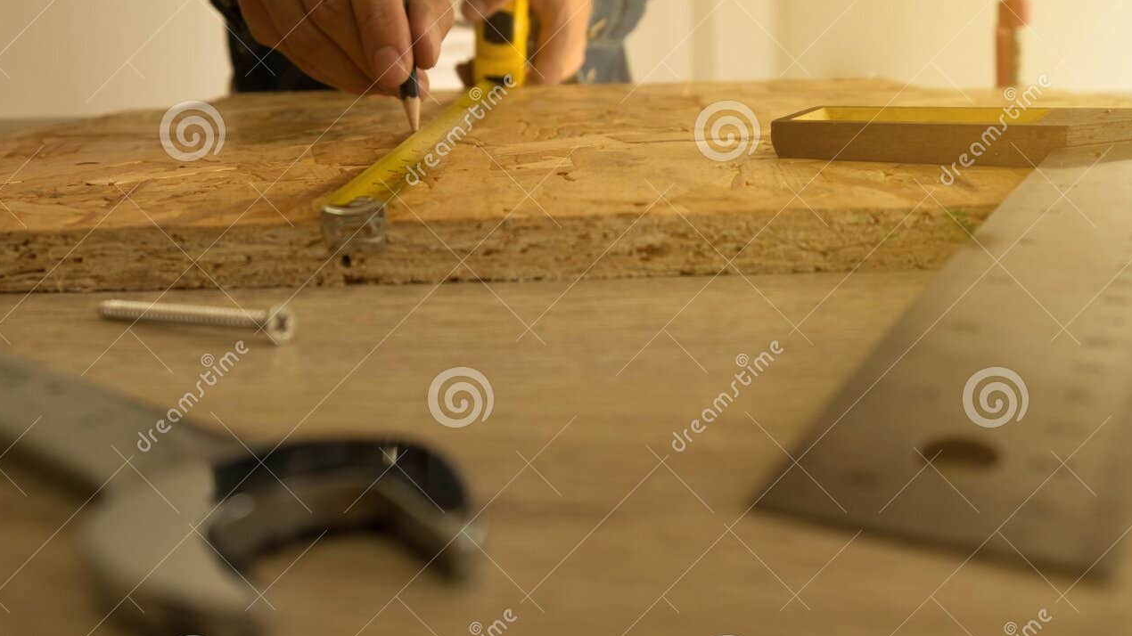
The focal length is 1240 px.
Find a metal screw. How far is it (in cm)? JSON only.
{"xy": [204, 315], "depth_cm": 30.3}
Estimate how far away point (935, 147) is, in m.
0.39
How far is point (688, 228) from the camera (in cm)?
33.4
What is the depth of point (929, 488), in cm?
21.6
